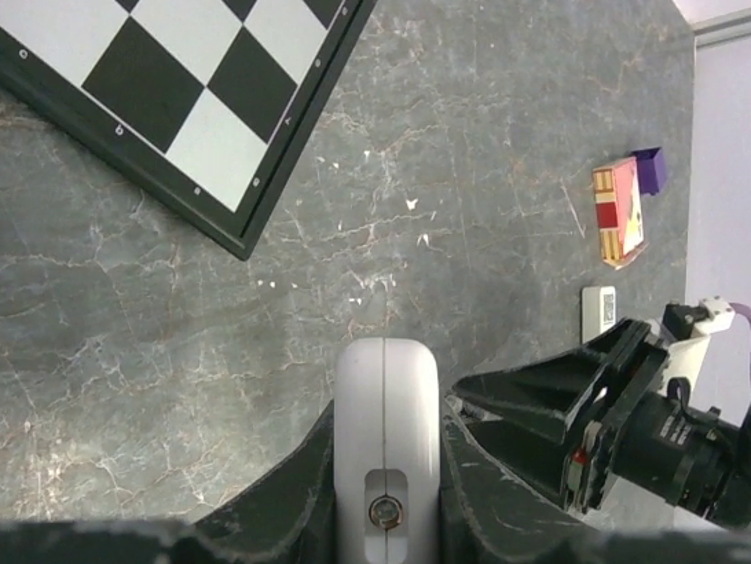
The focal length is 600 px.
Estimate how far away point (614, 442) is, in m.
0.331
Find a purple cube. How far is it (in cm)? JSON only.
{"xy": [648, 157], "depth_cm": 61.8}
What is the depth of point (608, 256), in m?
0.592
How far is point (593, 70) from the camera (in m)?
0.565
